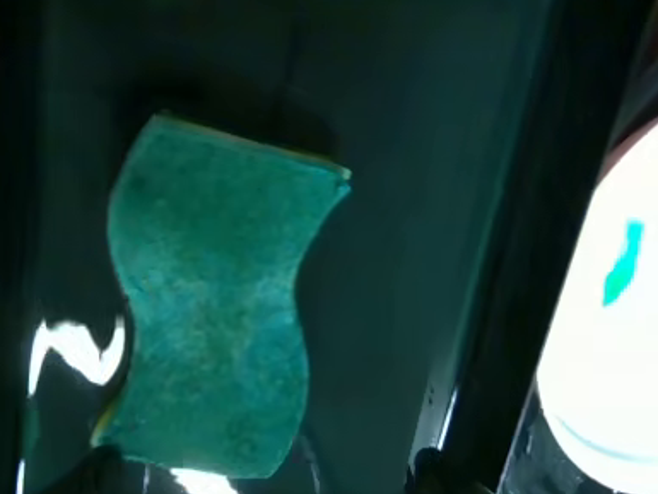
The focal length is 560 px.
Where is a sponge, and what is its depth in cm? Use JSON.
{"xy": [224, 200], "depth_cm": 16.8}
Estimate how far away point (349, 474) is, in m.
0.24
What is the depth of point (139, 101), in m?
0.18
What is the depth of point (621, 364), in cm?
24.8
